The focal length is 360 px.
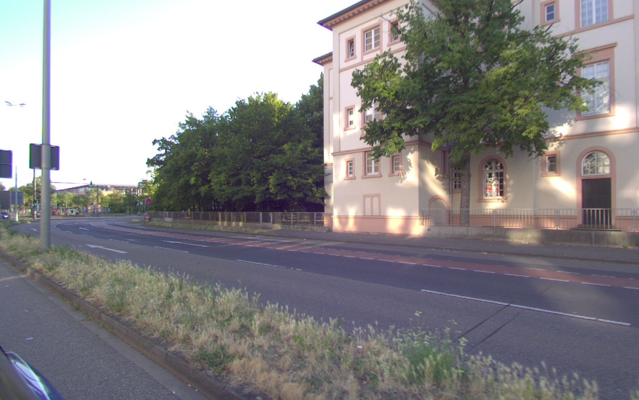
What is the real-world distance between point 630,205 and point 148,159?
39.7 m

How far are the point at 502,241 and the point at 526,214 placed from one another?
3.97 meters

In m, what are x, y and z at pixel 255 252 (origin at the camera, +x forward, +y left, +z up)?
(13.19, 2.35, -1.87)

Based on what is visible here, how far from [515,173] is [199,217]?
32315 millimetres

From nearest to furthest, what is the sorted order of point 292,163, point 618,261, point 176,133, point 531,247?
1. point 618,261
2. point 531,247
3. point 292,163
4. point 176,133

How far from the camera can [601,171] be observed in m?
16.7

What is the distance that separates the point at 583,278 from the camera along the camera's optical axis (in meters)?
7.87

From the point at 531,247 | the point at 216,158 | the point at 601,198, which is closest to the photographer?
the point at 531,247

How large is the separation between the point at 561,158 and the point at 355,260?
13219mm

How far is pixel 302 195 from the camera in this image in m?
27.6

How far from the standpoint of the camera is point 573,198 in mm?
17133

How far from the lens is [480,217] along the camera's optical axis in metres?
19.7

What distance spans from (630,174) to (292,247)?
15117 mm

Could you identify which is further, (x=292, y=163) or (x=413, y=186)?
(x=292, y=163)

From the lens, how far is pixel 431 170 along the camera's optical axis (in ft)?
63.1

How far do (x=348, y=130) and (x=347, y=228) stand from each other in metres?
5.67

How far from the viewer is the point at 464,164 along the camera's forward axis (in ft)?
57.5

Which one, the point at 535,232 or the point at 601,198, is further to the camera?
the point at 601,198

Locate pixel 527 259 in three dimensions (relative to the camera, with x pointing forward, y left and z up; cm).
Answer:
(1137, -661, -184)

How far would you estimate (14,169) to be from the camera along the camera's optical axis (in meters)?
44.6

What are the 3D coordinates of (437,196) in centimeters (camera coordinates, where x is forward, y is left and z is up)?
(1954, -641, 15)

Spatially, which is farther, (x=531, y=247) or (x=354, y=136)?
(x=354, y=136)

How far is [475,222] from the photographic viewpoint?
19.8m
